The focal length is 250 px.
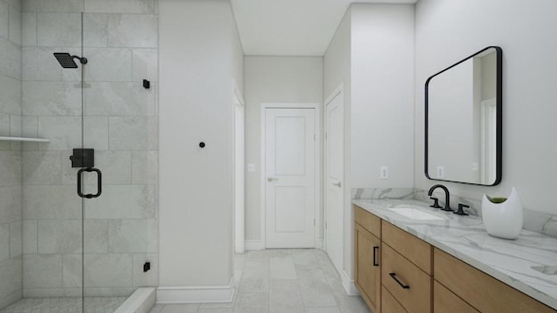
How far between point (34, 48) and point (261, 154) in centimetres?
244

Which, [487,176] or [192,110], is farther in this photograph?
[192,110]

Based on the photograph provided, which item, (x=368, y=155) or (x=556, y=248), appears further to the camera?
(x=368, y=155)

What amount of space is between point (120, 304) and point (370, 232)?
2008 millimetres

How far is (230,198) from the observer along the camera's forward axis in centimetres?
229

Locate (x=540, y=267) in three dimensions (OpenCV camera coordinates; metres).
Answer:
(0.86, 0.36, 0.83)

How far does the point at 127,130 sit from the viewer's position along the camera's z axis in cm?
202

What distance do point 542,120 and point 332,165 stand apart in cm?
199

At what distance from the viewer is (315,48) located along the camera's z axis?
11.0ft

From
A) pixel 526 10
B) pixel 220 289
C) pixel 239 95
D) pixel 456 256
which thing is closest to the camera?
pixel 456 256

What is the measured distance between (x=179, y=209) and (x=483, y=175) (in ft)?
7.48

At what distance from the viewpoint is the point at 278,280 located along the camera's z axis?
103 inches

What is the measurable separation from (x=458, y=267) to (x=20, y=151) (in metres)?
2.28

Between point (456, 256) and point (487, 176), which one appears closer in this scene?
point (456, 256)

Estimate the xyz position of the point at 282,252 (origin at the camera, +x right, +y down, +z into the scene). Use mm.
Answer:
(55, 1310, 3392)

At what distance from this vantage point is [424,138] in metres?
2.18

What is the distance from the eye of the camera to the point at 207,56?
7.44 ft

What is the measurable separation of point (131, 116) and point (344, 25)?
2189mm

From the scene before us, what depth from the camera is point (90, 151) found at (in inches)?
69.8

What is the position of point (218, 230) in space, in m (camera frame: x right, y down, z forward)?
(-0.54, 0.66, 2.23)

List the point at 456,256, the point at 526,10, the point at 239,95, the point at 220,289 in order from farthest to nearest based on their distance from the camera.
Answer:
the point at 239,95, the point at 220,289, the point at 526,10, the point at 456,256

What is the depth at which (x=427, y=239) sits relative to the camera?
1181 millimetres

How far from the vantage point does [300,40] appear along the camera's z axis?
3.12 meters
